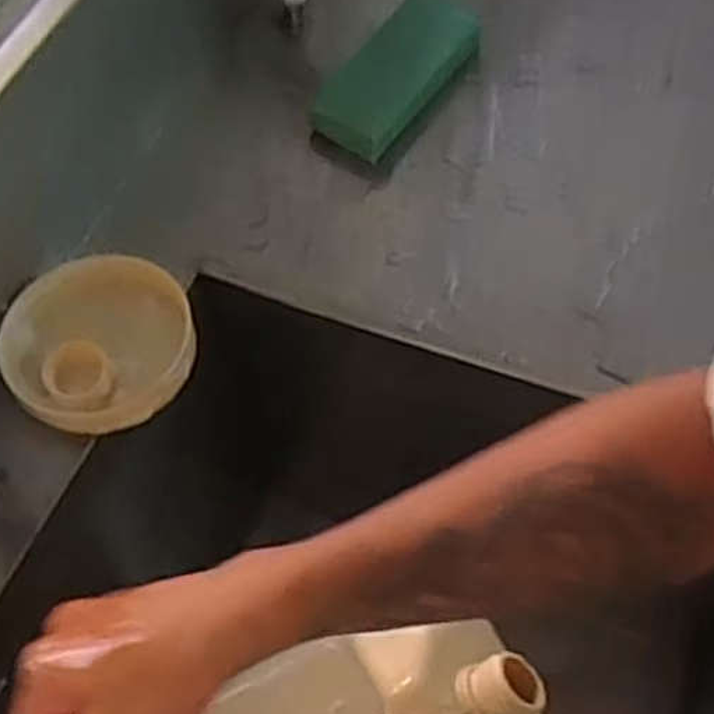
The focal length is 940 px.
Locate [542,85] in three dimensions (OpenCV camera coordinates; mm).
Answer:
(148, -215, 763)

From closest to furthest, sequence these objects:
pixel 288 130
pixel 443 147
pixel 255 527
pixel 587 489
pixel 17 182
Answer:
pixel 587 489 → pixel 17 182 → pixel 443 147 → pixel 288 130 → pixel 255 527

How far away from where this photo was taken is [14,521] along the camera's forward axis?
61.3 cm

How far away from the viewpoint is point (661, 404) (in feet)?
1.262

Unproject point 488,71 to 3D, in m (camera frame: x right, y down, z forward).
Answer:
(0.105, -0.227, 0.767)

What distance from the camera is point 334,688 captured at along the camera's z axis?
51.3 cm

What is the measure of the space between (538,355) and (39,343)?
1.095 ft

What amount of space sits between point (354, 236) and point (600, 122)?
217mm

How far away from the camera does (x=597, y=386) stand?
0.617 metres

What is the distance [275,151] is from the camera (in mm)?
781

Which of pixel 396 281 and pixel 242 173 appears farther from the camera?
pixel 242 173

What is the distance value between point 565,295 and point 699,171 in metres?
0.142

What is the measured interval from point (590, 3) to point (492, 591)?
2.242 ft

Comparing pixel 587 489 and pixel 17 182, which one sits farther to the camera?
pixel 17 182

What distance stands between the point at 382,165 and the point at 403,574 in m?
0.437

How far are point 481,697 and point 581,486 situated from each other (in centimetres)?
14.6

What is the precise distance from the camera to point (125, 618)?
0.393 metres

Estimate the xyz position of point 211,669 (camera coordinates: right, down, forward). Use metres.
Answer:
(-0.057, 0.123, 0.365)

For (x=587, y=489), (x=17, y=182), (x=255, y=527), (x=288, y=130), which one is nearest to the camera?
(x=587, y=489)

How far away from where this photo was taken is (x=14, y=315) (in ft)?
2.058

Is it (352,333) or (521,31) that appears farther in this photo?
(521,31)

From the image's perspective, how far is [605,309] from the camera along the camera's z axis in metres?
0.665

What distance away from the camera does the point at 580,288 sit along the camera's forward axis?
0.670 metres
